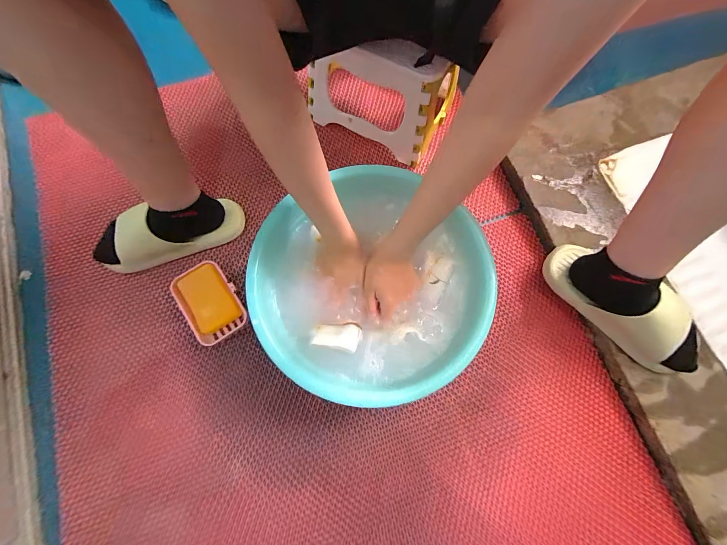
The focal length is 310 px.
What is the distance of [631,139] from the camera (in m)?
0.573

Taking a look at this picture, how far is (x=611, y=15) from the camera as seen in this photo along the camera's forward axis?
7.84 inches

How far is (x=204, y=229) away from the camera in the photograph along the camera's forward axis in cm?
52.6

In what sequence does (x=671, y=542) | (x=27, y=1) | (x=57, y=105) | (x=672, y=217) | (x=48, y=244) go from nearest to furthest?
(x=27, y=1), (x=57, y=105), (x=672, y=217), (x=671, y=542), (x=48, y=244)

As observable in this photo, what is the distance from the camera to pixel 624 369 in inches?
19.10

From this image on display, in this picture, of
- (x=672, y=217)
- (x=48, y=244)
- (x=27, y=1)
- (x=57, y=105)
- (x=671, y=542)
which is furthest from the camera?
(x=48, y=244)

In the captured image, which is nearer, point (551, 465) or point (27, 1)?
point (27, 1)

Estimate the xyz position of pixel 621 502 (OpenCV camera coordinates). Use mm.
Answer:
(388, 347, 463)

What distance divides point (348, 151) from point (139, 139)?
35.6cm

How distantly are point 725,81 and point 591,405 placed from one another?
1.477 feet

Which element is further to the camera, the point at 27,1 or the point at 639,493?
the point at 639,493

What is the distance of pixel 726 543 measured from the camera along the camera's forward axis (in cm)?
42.4

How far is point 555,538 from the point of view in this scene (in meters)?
0.450

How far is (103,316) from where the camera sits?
1.685 feet

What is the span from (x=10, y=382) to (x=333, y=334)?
49.1cm

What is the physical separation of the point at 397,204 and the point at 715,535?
0.644 metres

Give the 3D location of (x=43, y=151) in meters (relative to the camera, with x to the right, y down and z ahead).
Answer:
(-0.600, -0.227, 0.577)

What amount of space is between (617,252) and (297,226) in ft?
1.439

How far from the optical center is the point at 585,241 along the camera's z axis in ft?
1.729

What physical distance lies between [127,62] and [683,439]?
35.30 inches

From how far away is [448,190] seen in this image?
0.329 metres

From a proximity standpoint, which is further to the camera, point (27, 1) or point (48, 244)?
point (48, 244)

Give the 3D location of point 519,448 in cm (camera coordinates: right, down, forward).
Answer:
(24.7, 27.9, 48.7)
